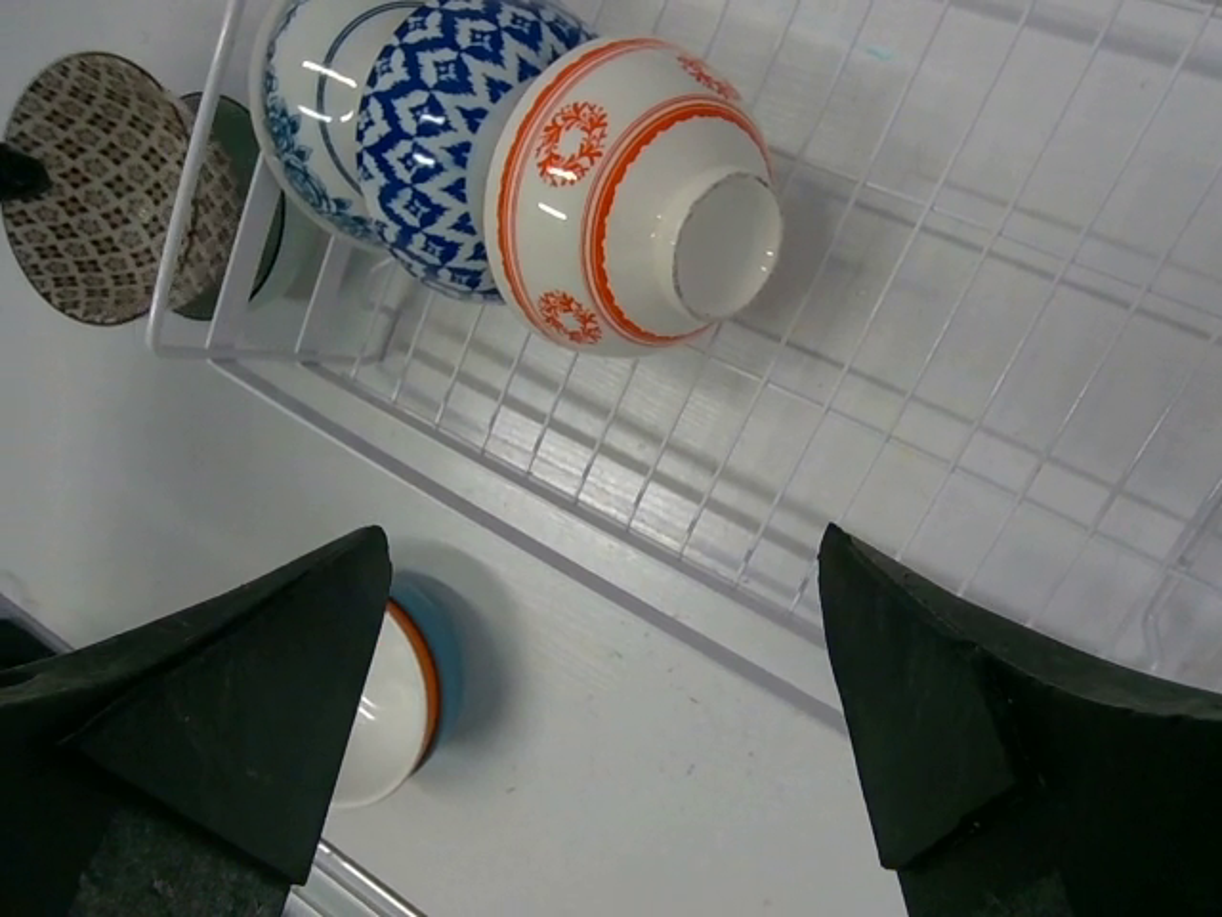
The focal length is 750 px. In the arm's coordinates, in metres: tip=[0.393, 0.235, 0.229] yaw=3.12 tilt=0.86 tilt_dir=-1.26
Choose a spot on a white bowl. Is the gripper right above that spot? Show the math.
White bowl: at (316, 46)
Going straight down, the gripper lands at: (785, 462)
Gap right in the image ≈ -0.142 m
Gap up in the image ≈ 0.153 m
Image right, in the arm's axes = (cos(yaw), sin(yaw)) = (cos(3.12), sin(3.12)) = (-1.000, 0.022)
Image up, in the arm's axes = (-sin(yaw), cos(yaw)) = (-0.022, -1.000)
Move = gap right × image right + gap up × image up = -0.142 × (-1.000, 0.022) + 0.153 × (-0.022, -1.000) = (0.139, -0.156) m
Target = tip + move = (0.393, 0.235) + (0.139, -0.156) = (0.532, 0.079) m
Length of the move = √(0.139² + (-0.156)²) = 0.209 m
Lined up (within 0.02 m)? 0.209 ≥ 0.02, so no
